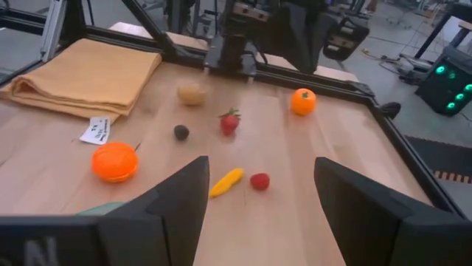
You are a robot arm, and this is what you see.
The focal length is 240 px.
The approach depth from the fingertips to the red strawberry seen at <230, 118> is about 29 cm.
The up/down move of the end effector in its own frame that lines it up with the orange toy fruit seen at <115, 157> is 8 cm down.
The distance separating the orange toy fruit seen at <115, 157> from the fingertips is 24 cm.
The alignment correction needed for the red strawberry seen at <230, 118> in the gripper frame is 2 cm left and 7 cm down.
